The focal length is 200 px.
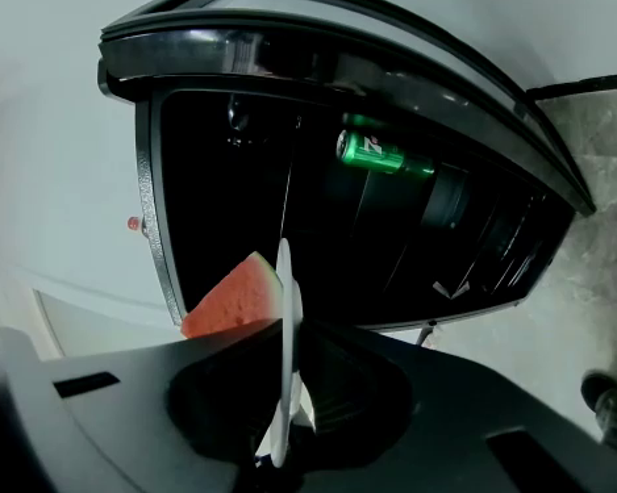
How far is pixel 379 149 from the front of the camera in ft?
1.092

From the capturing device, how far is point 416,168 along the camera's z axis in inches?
14.05

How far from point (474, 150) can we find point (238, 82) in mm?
290

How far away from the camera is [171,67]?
104 mm

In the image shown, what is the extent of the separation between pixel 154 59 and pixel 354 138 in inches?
12.37

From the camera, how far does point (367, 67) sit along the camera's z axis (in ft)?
0.392

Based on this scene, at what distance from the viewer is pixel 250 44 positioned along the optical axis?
0.331ft

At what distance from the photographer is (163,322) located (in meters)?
0.731

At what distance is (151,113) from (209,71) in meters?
0.084

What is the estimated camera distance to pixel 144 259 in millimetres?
583

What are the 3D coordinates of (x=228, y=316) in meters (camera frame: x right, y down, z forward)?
(-0.048, 0.043, 0.115)

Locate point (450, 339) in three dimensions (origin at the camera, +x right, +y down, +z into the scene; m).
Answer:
(0.728, 0.499, 0.882)

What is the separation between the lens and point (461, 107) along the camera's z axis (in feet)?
0.458

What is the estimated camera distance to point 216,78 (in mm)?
128

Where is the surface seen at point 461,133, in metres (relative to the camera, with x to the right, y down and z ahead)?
(0.170, -0.119, 0.167)

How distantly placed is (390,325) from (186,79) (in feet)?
1.635
